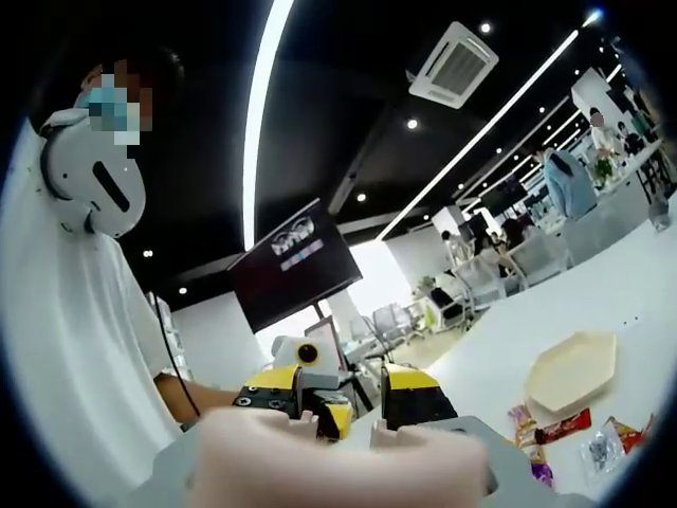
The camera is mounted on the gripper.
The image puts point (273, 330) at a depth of 4.1 meters.
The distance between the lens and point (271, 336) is 4.0 meters.
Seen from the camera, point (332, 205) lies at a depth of 3.9 meters.
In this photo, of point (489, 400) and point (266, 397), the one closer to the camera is point (266, 397).
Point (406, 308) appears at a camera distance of 4.4 meters.
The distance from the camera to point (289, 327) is 4.3 meters.
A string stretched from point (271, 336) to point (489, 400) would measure 4.2 meters.
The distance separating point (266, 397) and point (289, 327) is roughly 4.5 meters.
